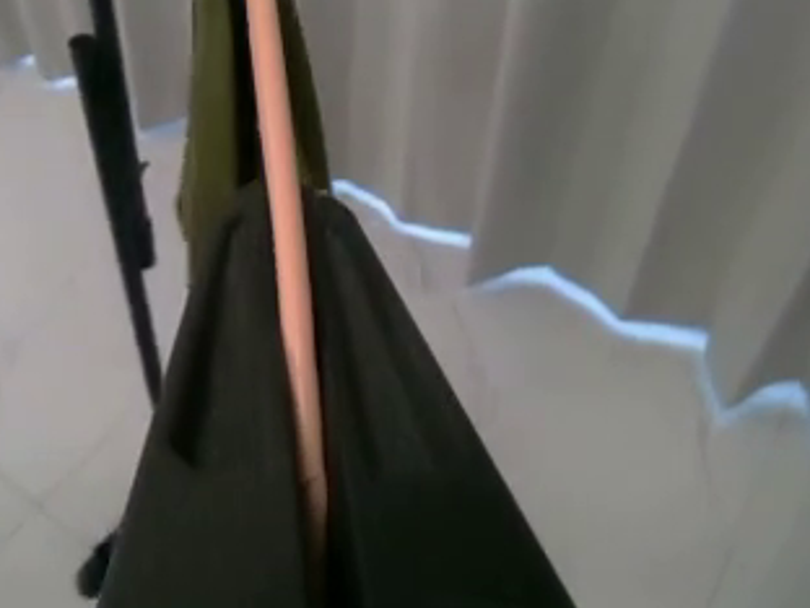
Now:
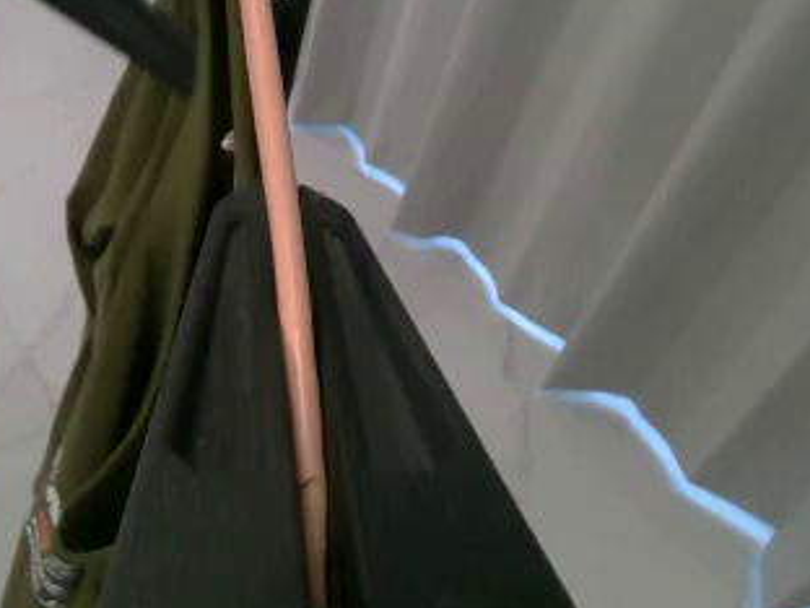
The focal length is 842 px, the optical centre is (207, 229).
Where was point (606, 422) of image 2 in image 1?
[530, 295]
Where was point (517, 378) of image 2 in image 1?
[439, 286]
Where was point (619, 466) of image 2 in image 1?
[557, 331]
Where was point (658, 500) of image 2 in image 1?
[600, 348]
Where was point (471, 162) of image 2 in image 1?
[324, 106]
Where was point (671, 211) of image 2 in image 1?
[516, 89]
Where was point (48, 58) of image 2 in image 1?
out of view
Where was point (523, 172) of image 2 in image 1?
[374, 99]
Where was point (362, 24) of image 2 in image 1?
[175, 12]
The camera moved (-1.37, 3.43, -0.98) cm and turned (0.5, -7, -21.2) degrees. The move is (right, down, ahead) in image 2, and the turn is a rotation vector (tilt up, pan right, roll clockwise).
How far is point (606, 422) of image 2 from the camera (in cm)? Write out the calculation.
Same point in image 1: (530, 295)
Lens distortion: small
Without the rotation = (530, 295) rotated by (-0.5, 7, 21.2) degrees = (602, 444)
Disparity in y = 444 - 422 = 22 px
Pixels from centre = 444 - 229 = 215 px
Depth = (focal length · move down - pixels from centre · move ahead) / disparity = (842 · 3.43 - 215 · (-0.98)) / 22 = (2888.06 - (-210.7)) / 22 = 3098.76 / 22 = 140.9 cm
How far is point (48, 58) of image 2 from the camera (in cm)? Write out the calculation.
Same point in image 1: out of view, so can't triangulate
Depth by eye ≈ 200.9 cm
